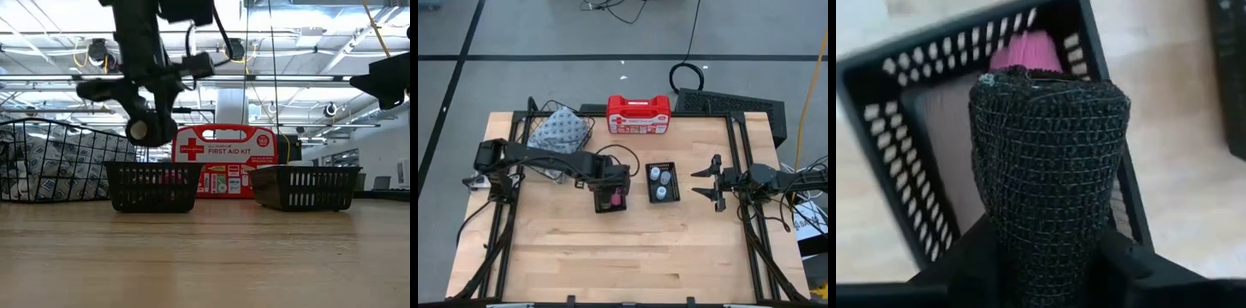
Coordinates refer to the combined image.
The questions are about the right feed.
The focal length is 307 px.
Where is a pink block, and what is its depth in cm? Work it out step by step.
Location: (1022, 50)
Opposite edges: (997, 49), (1056, 52)
Span in pixels = √((1056 - 997)² + (52 - 49)²) = 59 px
Actual span ≈ 2.9 cm
Depth = focal length × actual span / span in pixels = 307 × 2.9 / 59 = 15.1 cm
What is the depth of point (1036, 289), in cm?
7.5
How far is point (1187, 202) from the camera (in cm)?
22.5
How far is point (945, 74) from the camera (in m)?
0.169
